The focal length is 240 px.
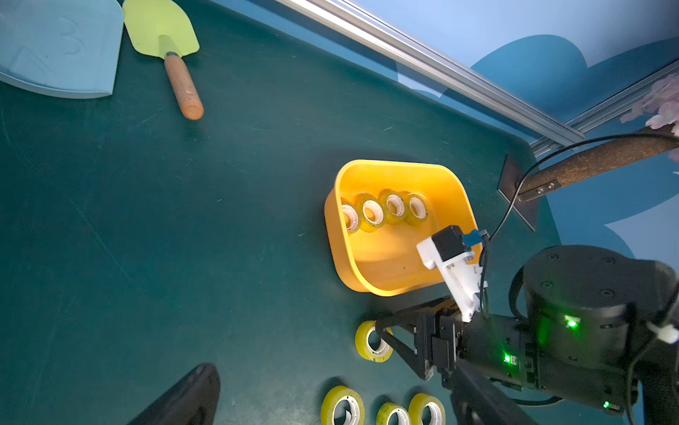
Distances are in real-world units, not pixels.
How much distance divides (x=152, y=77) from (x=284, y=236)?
9.18 inches

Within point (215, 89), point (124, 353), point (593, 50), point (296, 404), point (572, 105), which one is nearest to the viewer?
point (124, 353)

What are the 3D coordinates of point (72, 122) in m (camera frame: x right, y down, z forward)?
(-0.260, -0.097, 0.235)

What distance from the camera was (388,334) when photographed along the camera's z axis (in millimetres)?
280

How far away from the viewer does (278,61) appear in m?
0.368

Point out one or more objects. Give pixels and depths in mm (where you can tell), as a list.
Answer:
- green shovel (162, 25): 293 mm
- storage box (367, 272)
- blue dustpan (55, 47): 241 mm
- green mat (220, 258): 261 mm

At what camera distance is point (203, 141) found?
11.24 inches

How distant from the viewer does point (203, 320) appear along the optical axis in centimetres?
23.9

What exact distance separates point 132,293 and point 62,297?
0.155 feet

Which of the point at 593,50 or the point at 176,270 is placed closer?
the point at 176,270

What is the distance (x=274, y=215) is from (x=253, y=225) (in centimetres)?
2.9

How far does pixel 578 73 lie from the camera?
51.4 centimetres

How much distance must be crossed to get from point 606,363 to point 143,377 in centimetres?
35.5

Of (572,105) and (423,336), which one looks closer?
(423,336)

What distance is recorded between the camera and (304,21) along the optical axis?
1.250ft

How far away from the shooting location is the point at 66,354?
193 millimetres

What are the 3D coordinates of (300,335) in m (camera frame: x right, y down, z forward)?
(-0.040, 0.118, 0.275)

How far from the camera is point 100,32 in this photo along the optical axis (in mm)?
262
